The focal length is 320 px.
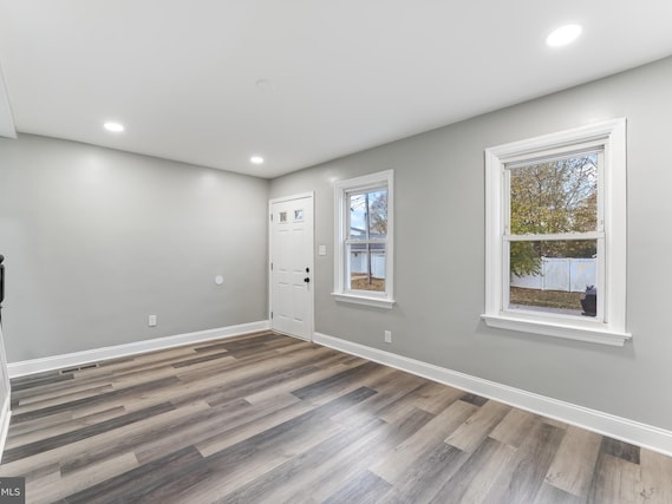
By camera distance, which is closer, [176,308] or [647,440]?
[647,440]

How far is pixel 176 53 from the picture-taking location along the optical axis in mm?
1961

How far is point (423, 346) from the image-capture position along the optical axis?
130 inches

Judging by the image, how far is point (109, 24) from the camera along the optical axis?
1.70 metres

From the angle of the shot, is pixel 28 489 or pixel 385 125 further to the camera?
pixel 385 125

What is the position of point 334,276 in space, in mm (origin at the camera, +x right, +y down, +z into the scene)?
(-28, 329, 4211)

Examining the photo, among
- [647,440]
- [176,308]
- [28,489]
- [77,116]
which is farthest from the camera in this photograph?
[176,308]

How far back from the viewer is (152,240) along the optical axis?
3.96 meters

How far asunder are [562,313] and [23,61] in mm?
4299

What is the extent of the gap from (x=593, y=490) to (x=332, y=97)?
9.97 feet

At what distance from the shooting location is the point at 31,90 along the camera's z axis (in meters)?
2.33

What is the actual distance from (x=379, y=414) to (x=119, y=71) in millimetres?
3187

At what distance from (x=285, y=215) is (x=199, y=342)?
7.35ft

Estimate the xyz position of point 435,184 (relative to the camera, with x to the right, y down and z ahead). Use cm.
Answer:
(99, -68, 324)

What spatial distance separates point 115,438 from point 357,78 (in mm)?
3061

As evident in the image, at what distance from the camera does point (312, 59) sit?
2074 mm

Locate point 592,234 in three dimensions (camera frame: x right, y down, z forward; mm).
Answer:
(1893, -133, 2439)

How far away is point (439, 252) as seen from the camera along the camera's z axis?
3.21 metres

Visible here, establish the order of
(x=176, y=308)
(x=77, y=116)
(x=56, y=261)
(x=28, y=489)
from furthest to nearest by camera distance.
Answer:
(x=176, y=308)
(x=56, y=261)
(x=77, y=116)
(x=28, y=489)

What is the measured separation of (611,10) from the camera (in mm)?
1716

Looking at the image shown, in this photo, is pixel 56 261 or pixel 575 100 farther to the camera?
pixel 56 261

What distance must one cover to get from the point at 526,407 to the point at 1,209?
17.1ft

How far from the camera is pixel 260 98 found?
2550 millimetres
